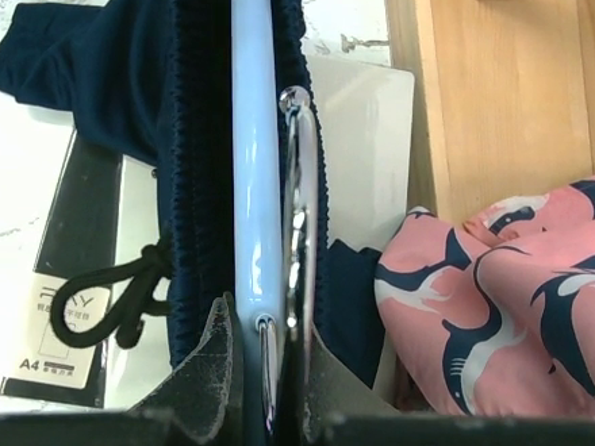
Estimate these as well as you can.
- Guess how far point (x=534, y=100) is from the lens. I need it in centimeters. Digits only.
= 54.7
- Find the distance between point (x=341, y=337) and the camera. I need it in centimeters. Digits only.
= 39.0
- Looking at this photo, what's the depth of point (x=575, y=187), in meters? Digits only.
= 0.536
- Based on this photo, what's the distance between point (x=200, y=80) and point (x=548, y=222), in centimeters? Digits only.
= 44.4
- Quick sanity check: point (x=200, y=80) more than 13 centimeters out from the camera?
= Yes
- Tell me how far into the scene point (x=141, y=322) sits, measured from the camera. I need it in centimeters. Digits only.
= 40.1
